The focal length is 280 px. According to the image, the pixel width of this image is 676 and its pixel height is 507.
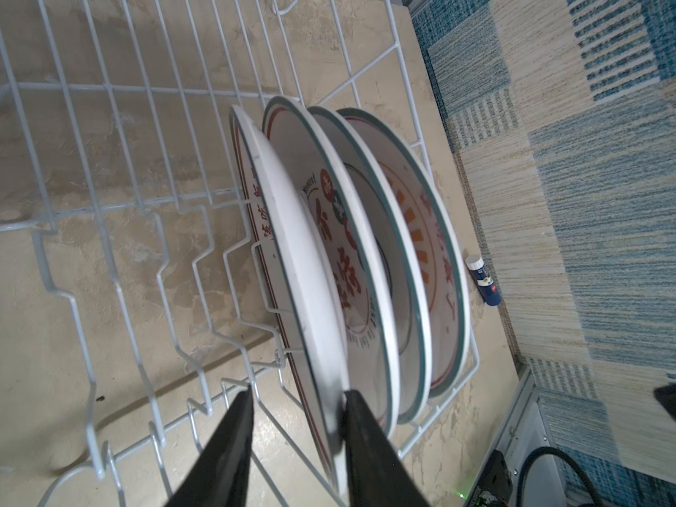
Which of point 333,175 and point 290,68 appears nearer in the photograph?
point 333,175

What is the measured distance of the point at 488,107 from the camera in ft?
1.821

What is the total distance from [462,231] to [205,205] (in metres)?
0.459

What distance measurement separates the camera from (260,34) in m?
0.299

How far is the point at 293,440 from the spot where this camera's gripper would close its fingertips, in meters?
0.218

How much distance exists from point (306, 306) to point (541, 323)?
68.4 centimetres

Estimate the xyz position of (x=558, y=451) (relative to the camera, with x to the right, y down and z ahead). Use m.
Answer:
(0.334, 0.286, 0.501)

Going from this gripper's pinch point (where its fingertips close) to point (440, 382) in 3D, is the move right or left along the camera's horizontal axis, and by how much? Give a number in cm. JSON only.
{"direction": "right", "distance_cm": 6.5}

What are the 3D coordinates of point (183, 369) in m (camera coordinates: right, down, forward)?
(-0.124, 0.087, 0.213)

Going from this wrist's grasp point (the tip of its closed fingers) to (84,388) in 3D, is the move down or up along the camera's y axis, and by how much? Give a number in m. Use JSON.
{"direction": "down", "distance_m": 0.038}

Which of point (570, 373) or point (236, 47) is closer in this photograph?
point (236, 47)

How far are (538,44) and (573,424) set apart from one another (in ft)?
2.203

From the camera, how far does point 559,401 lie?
0.661 m

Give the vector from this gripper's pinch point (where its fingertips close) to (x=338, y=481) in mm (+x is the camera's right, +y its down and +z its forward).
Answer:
(14, 24, 5)

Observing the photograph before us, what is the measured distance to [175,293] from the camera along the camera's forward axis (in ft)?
0.704

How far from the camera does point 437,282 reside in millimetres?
144

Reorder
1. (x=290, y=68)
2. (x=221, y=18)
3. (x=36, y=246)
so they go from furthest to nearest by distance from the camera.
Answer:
(x=290, y=68) > (x=221, y=18) > (x=36, y=246)

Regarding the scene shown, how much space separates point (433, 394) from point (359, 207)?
10.9 cm

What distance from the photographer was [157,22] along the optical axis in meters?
0.226

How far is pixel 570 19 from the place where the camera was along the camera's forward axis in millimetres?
454

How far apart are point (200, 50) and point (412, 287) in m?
0.281

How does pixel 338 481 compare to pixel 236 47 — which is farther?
pixel 236 47

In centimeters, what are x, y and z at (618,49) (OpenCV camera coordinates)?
(37.7, -26.0, 43.9)

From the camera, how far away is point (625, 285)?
0.525 m

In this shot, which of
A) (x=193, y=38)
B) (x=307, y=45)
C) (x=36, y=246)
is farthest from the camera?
(x=307, y=45)

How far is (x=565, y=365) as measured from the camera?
62.7 centimetres

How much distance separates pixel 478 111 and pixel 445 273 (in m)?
0.541
